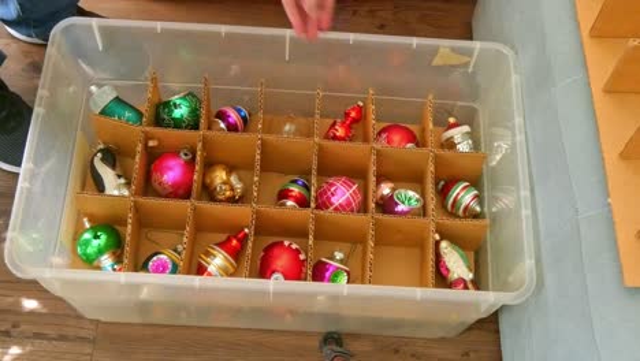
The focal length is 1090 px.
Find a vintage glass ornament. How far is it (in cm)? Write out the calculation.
Position in the image: (454, 265)
Edge pixels: (435, 234), (468, 289)
Span in pixels = √((468 - 435)² + (289 - 234)²) = 64 px
Real span ≈ 8.3 cm
Distance = focal length × real span / span in pixels = 1090 × 8.3 / 64 = 141.4 cm
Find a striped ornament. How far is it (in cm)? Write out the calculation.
Position in the image: (339, 196)
Edge pixels: (316, 194), (361, 196)
Span in pixels = √((361 - 316)² + (196 - 194)²) = 45 px
Real span ≈ 5.9 cm
Distance = focal length × real span / span in pixels = 1090 × 5.9 / 45 = 142.9 cm
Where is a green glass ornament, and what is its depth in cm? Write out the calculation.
Position in the image: (100, 246)
Edge pixels: (85, 219), (118, 271)
Span in pixels = √((118 - 85)² + (271 - 219)²) = 62 px
Real span ≈ 8.0 cm
Distance = focal length × real span / span in pixels = 1090 × 8.0 / 62 = 140.6 cm
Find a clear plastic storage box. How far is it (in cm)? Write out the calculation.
Position in the image: (281, 149)
Edge pixels: (26, 162), (527, 186)
Span in pixels = √((527 - 26)² + (186 - 162)²) = 502 px
Real span ≈ 67.7 cm
Distance = focal length × real span / span in pixels = 1090 × 67.7 / 502 = 147.0 cm
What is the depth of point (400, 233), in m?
1.460
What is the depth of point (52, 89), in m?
1.447
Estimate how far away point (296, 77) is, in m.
1.539
